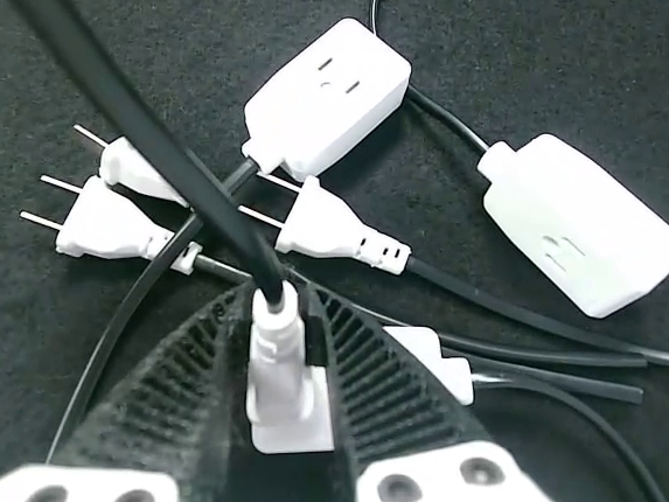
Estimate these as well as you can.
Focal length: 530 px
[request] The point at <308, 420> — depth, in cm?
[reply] 12.3 centimetres or so.
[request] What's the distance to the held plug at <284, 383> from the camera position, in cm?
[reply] 11.7 centimetres, roughly.
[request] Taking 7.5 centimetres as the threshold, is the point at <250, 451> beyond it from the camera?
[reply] yep
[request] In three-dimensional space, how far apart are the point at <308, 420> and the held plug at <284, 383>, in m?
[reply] Looks like 0.013 metres.
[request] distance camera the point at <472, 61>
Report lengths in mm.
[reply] I'd say 186 millimetres.
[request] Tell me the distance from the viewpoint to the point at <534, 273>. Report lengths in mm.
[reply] About 163 millimetres from the camera.
